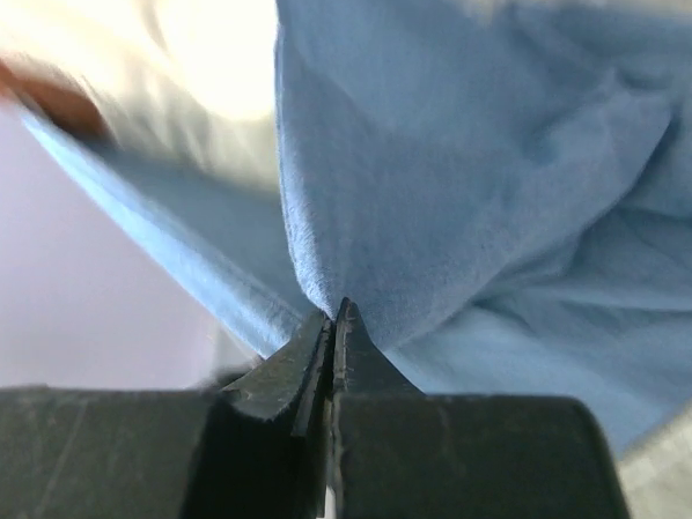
What's the depth to point x=602, y=168, in cm? Format: JSON
=> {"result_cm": 24.9}
Distance from camera to point x=144, y=320: does it exceed 200 cm? Format: JSON
=> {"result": false}
Along the viewing direction, how far away is point x=36, y=506, in cm? Format: JSON
=> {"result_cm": 3.0}
From point x=54, y=234, how far is point x=144, y=320, in cm? Format: JSON
=> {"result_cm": 20.7}
Determine whether point x=54, y=234 is located at a distance greater than 110 cm from the camera. Format: JSON
=> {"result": false}
How far from point x=602, y=168 is point x=280, y=353, in cm? Format: JSON
=> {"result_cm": 22.9}
how far away is point x=280, y=353 from the camera in this shot
(Unit: cm) Format: JSON
=> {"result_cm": 9.9}
